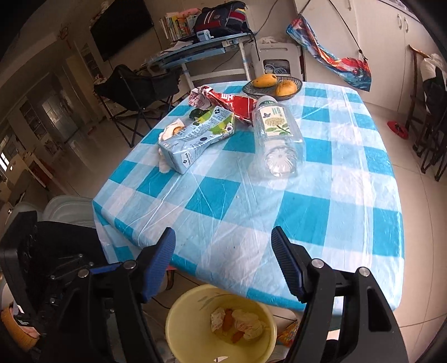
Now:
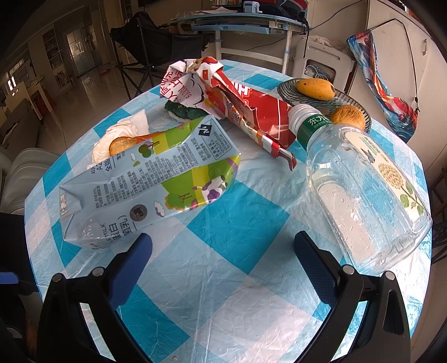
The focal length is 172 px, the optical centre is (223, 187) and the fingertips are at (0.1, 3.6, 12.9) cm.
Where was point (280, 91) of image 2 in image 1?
[244, 91]
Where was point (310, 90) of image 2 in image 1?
[261, 83]
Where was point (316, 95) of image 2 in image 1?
[266, 84]
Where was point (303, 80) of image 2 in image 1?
[255, 79]
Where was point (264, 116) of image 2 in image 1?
[240, 107]
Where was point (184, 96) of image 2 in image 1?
[201, 104]
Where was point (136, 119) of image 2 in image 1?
[179, 121]
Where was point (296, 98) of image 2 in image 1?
[255, 91]
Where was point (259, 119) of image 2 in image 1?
[238, 110]
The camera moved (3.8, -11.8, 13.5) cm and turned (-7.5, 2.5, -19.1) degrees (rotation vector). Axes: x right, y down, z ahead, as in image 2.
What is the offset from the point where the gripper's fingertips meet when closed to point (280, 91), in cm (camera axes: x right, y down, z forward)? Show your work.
In image 1: (244, 91)
Lens distortion: too large to triangulate
Depth by eye: about 20.2 cm
Right of the camera: about 7.9 cm
Down from the camera: about -13.3 cm
From the fingertips = (right, down, depth) - fingertips = (7.9, -13.3, 20.2) - (0.1, 3.6, 12.9) = (7.8, -16.9, 7.3) cm
Would the fingertips close on that exact spot? no
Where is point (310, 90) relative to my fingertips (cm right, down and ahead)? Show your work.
In image 1: (261, 83)
Lens distortion: too large to triangulate
Depth by eye: about 20.5 cm
Right of the camera: about 13.2 cm
Down from the camera: about -14.5 cm
From the fingertips = (right, down, depth) - fingertips = (13.2, -14.5, 20.5) - (0.1, 3.6, 12.9) = (13.1, -18.1, 7.6) cm
Would the fingertips close on that exact spot? no
